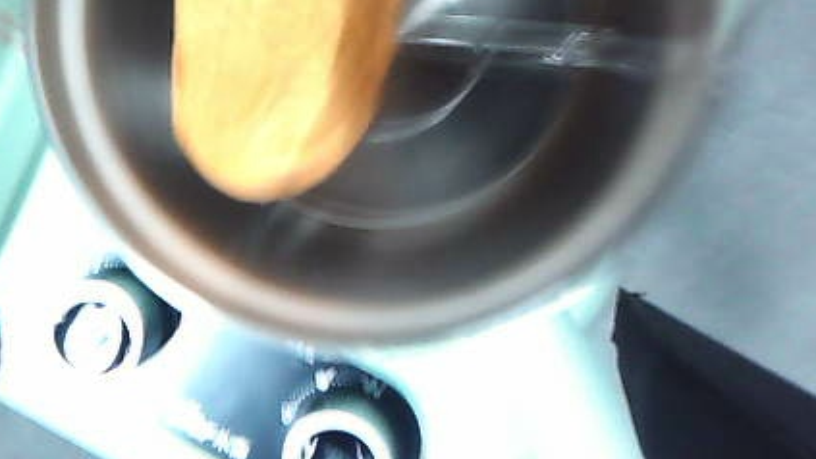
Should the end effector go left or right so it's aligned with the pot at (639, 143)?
right
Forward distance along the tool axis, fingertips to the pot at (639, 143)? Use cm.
6.7 centimetres
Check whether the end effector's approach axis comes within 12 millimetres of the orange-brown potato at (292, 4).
no
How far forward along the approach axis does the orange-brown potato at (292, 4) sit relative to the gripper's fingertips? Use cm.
8.6 centimetres
